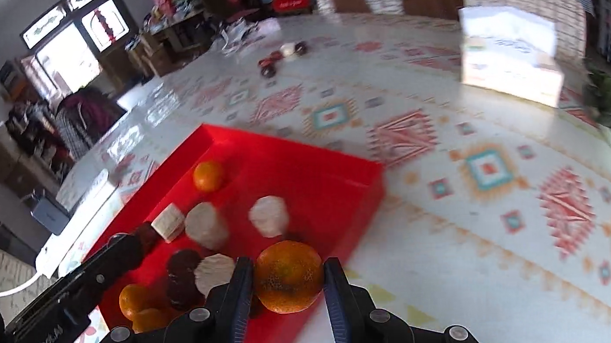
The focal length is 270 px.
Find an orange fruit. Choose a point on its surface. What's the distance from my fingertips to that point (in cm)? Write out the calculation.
Where the fingertips would meet: pixel (286, 268), depth ~ 12.9 cm
Orange fruit: pixel (287, 278), depth ~ 11.0 cm
Forward = object depth - fingertip depth = 11.0 - 12.9 = -1.9 cm
Right of the fingertips ~ 0.0 cm
Down from the fingertips ~ -0.1 cm
Distance = sqrt(forward**2 + right**2 + down**2) = sqrt((-1.9)**2 + 0.0**2 + (-0.1)**2) = 1.9 cm
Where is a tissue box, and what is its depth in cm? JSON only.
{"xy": [486, 68], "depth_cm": 22.0}
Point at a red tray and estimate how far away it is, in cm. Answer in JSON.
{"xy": [331, 191], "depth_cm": 22.6}
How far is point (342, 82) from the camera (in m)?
0.343
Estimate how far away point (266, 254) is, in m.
0.119
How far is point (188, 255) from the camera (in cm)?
20.0
